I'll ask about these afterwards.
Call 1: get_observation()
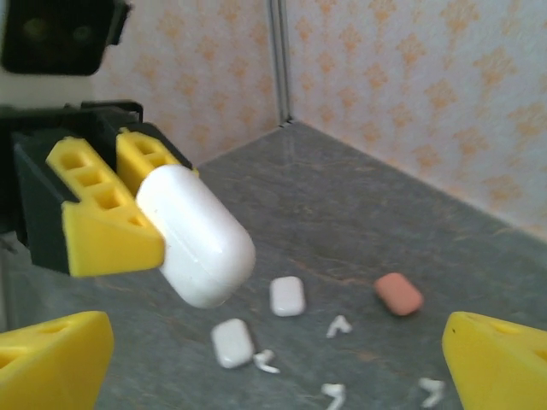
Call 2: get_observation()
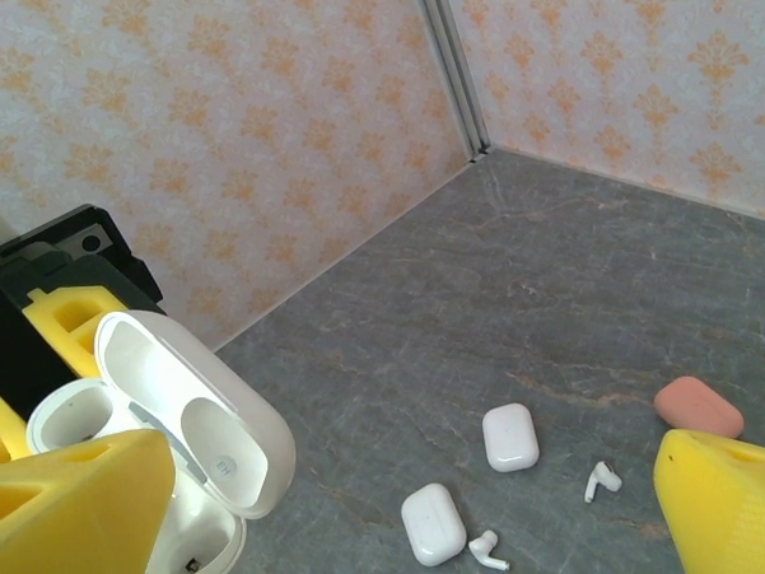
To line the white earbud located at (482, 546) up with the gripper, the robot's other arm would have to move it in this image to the left.
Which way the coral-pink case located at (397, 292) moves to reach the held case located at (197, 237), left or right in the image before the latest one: left.
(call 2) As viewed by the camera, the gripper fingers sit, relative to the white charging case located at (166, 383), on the right.
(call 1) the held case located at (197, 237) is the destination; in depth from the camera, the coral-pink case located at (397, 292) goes closer
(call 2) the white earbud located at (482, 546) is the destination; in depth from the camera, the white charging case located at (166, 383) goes farther
